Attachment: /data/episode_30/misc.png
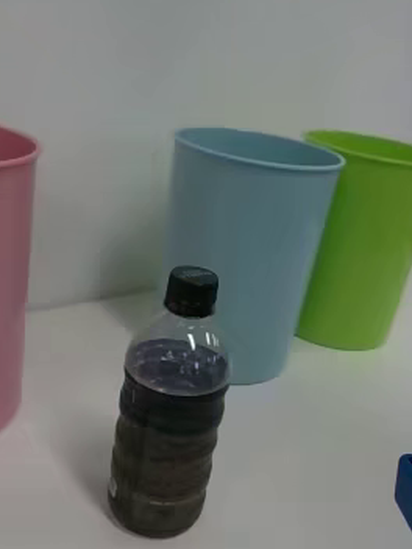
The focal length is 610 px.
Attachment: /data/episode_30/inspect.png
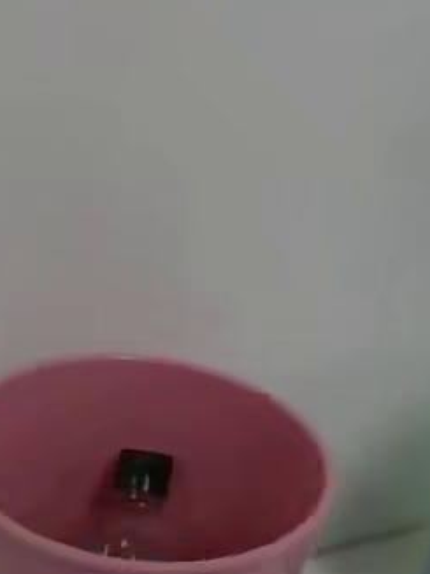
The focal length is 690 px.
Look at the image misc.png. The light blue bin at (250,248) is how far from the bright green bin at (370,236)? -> 17.6 centimeters
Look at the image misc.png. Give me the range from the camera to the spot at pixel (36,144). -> 45.8 centimeters
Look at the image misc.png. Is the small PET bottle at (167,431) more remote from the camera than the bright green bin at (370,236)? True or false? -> False
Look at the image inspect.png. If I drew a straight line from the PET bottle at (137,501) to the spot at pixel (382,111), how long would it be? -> 28.3 centimeters
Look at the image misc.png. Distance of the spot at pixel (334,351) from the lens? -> 71.1 centimeters
